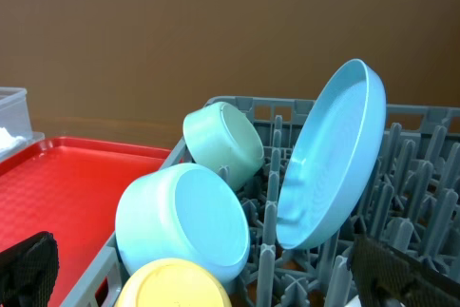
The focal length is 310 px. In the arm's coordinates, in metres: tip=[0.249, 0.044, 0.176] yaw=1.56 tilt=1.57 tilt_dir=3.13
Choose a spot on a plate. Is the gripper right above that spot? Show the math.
Plate: at (332, 163)
Where the gripper would land: below the image
Gap right in the image ≈ 0.132 m
Gap up in the image ≈ 0.211 m
Image right, in the arm's axes = (cos(yaw), sin(yaw)) = (cos(1.56), sin(1.56)) = (0.011, 1.000)
Image up, in the arm's axes = (-sin(yaw), cos(yaw)) = (-1.000, 0.011)
Move = gap right × image right + gap up × image up = 0.132 × (0.011, 1.000) + 0.211 × (-1.000, 0.011) = (-0.210, 0.134) m
Goal = tip + move = (0.249, 0.044) + (-0.210, 0.134) = (0.039, 0.178) m
Distance to move = √((-0.210)² + 0.134²) = 0.249 m
Lined up (within 0.02 m)? 0.249 ≥ 0.02, so no
